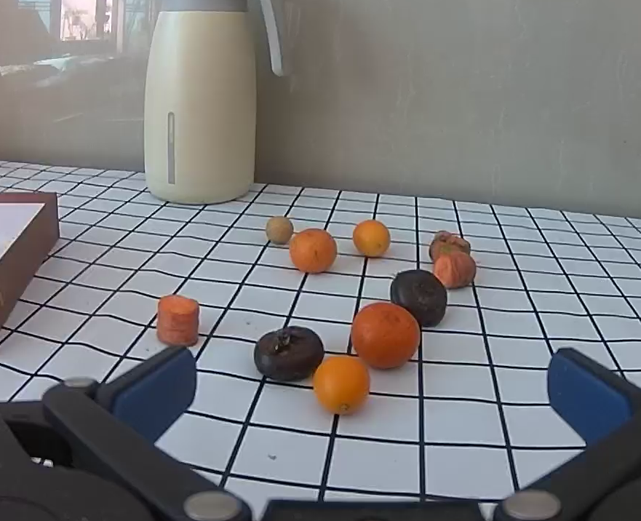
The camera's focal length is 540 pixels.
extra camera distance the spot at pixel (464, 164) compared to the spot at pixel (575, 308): 9.9 inches
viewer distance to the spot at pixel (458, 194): 26.7 inches
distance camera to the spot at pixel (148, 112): 22.7 inches
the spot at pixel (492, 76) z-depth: 24.2 inches
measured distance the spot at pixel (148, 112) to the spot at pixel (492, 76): 16.2 inches
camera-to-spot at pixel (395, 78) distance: 25.1 inches
